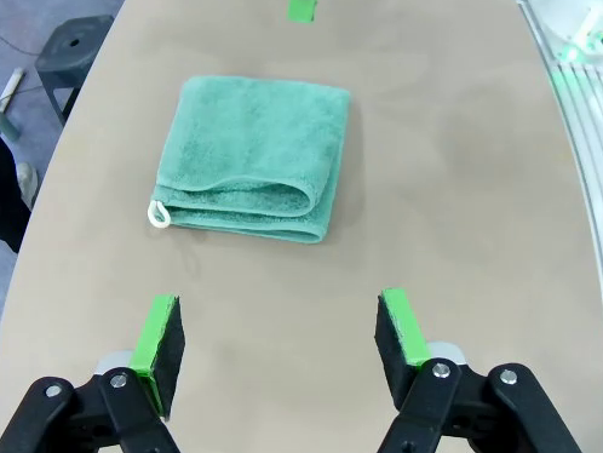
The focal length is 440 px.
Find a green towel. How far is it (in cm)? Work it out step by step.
Position in the image: (250, 164)
Edge pixels: (166, 143), (340, 168)
Apparent size = √((340 - 166)² + (168 - 143)²) = 176 px
Real size ≈ 17.7 cm
Depth = focal length × real size / apparent size = 440 × 17.7 / 176 = 44.2 cm
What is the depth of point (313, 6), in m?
0.345
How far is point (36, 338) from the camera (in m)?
0.369
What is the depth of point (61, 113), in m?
1.467
